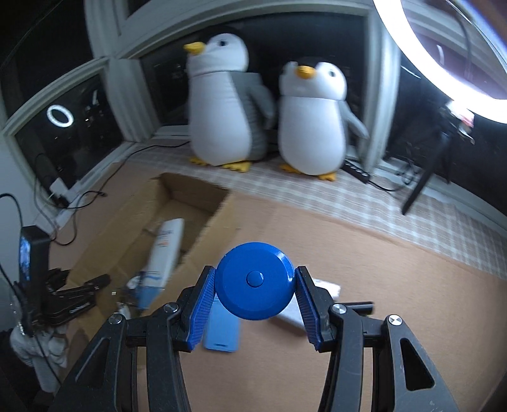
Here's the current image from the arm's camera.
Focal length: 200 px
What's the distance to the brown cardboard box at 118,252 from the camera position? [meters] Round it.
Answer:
0.27
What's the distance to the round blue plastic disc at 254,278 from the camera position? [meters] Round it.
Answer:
0.10
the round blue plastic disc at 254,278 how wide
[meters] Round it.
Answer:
0.05
